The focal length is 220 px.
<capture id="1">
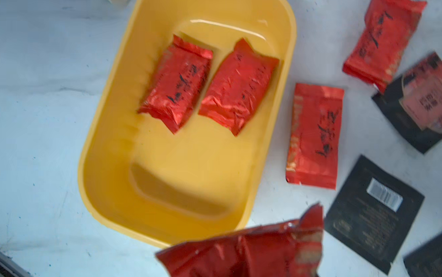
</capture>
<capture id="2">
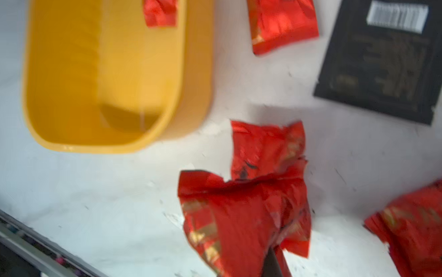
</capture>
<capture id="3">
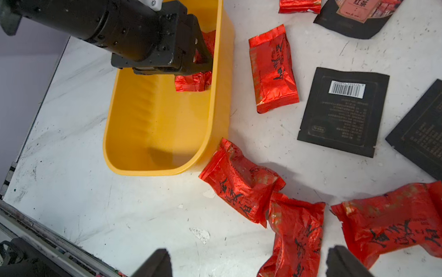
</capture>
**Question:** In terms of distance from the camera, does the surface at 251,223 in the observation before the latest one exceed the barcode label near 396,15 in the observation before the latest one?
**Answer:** Nope.

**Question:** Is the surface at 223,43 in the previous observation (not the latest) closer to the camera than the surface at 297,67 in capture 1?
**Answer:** Yep.

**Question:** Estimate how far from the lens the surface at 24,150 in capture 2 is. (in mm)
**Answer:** 328

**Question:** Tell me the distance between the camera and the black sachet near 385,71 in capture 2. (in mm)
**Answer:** 146

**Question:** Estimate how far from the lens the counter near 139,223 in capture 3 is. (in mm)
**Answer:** 337

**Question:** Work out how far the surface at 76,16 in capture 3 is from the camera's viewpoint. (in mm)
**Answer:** 190

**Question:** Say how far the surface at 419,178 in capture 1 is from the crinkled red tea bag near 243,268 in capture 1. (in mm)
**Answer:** 264

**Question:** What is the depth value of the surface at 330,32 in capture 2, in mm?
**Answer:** 166

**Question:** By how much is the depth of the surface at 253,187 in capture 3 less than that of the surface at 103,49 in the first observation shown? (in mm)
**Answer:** 80

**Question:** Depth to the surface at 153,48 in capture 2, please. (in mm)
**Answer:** 237

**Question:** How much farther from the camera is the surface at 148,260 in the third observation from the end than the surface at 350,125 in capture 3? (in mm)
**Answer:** 43

